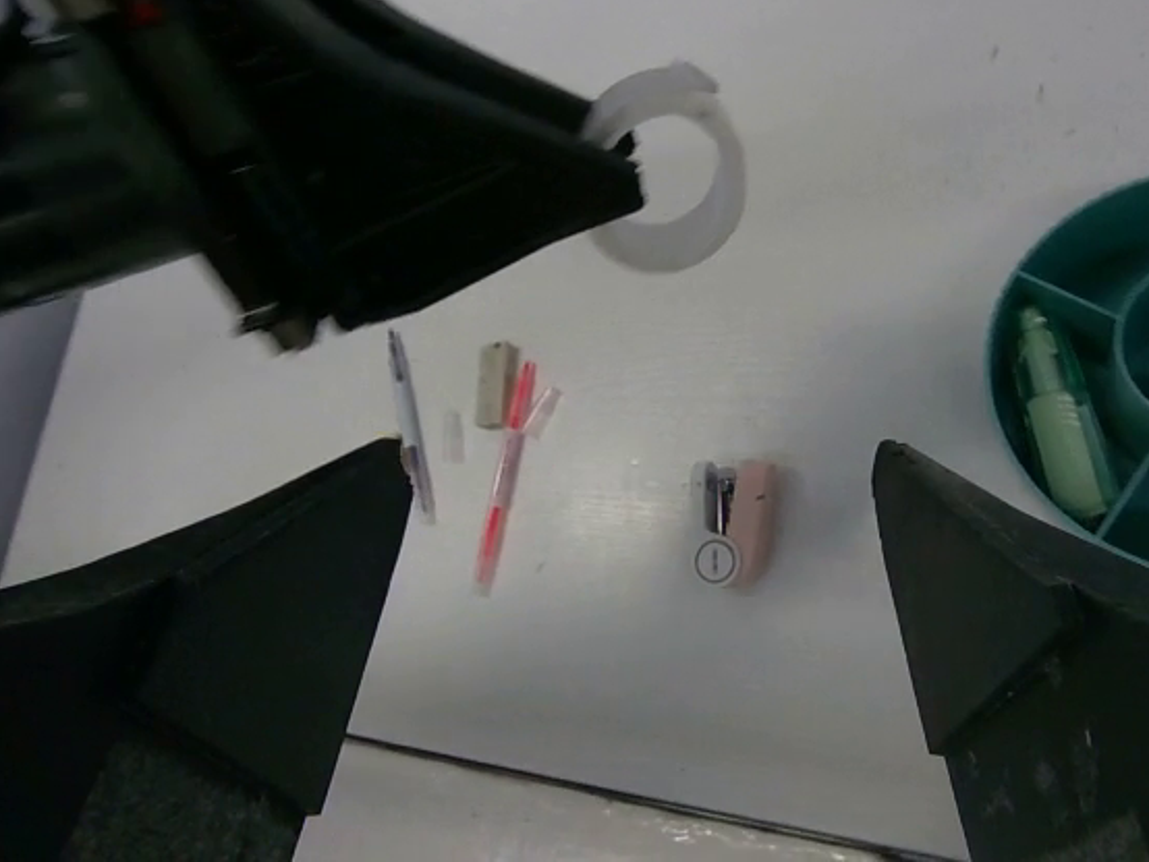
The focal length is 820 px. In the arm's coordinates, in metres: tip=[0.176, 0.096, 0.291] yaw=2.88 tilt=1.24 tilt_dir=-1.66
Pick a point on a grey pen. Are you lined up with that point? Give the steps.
Grey pen: pixel (405, 396)
Where the gripper would land if lowered vertically: (924, 569)
Offset right in the image ~ -0.327 m
Offset up in the image ~ 0.122 m
Image right, in the arm's axes = (cos(yaw), sin(yaw)) = (cos(2.88), sin(2.88)) = (-0.966, 0.259)
Image up, in the arm's axes = (-sin(yaw), cos(yaw)) = (-0.259, -0.966)
Move = offset right * image right + offset up * image up = -0.327 * (-0.966, 0.259) + 0.122 * (-0.259, -0.966) = (0.284, -0.203) m
New position = tip + move = (0.176, 0.096) + (0.284, -0.203) = (0.460, -0.107) m
Length of the move = sqrt(0.284**2 + (-0.203)**2) = 0.349 m
Lined up (within 0.02 m)? 0.349 >= 0.02, so no
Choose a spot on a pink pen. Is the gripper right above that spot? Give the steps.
Pink pen: pixel (511, 452)
Where the gripper would land if lowered vertically: (924, 569)
Offset right in the image ~ -0.239 m
Offset up in the image ~ 0.077 m
Image right, in the arm's axes = (cos(yaw), sin(yaw)) = (cos(2.88), sin(2.88)) = (-0.966, 0.259)
Image up, in the arm's axes = (-sin(yaw), cos(yaw)) = (-0.259, -0.966)
Move = offset right * image right + offset up * image up = -0.239 * (-0.966, 0.259) + 0.077 * (-0.259, -0.966) = (0.211, -0.136) m
New position = tip + move = (0.176, 0.096) + (0.211, -0.136) = (0.387, -0.040) m
Length of the move = sqrt(0.211**2 + (-0.136)**2) = 0.251 m
Lined up (within 0.02 m)? 0.251 >= 0.02, so no
